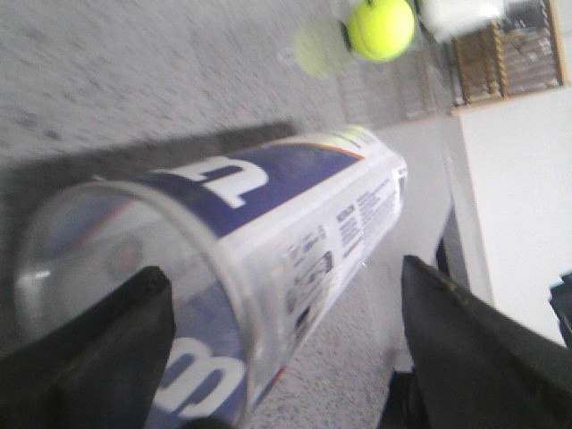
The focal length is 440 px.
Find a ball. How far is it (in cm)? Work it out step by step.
Position in the image: (380, 24)
Endpoints: (348, 30), (414, 30)
Apparent size = 414 - 348 = 66 px
Real size: about 6.2 cm
Distance = focal length * real size / apparent size = 440 * 6.2 / 66 = 41.3 cm
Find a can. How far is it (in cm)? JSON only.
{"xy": [259, 232], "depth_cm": 11.3}
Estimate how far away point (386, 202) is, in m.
0.196
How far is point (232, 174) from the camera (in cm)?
12.7
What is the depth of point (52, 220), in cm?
12.0
